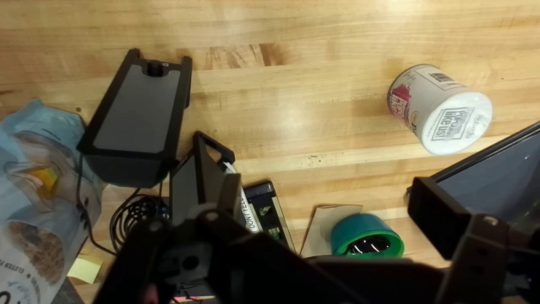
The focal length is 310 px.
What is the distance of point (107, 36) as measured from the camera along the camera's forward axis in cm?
32.5

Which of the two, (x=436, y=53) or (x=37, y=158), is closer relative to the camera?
(x=37, y=158)

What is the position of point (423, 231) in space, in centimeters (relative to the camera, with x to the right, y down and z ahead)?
(7.3, 3.8, 14.7)

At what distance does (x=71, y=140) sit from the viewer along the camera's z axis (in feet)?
1.199

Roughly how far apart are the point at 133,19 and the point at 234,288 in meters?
0.315

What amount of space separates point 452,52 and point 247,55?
0.251 metres

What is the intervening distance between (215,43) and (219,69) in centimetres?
2.9

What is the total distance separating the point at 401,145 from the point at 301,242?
238 millimetres

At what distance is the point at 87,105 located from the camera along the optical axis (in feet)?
1.198

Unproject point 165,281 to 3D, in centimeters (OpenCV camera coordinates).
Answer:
(-3.6, 4.4, 10.5)

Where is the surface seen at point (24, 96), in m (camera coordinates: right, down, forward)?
(-0.277, -0.063, 0.348)

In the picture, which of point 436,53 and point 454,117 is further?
point 436,53

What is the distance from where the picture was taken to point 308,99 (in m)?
0.389

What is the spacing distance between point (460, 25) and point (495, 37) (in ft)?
0.177

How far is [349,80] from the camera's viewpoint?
382 mm

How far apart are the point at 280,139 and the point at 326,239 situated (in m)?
0.230

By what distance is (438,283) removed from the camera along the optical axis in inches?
3.40

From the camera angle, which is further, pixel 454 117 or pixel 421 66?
pixel 421 66

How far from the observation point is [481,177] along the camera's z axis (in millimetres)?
510

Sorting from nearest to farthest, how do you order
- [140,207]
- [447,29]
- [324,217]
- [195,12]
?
[195,12] → [447,29] → [140,207] → [324,217]

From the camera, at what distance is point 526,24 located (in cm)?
37.3

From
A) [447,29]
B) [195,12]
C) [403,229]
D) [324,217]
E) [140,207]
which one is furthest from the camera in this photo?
[403,229]

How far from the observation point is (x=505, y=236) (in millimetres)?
107
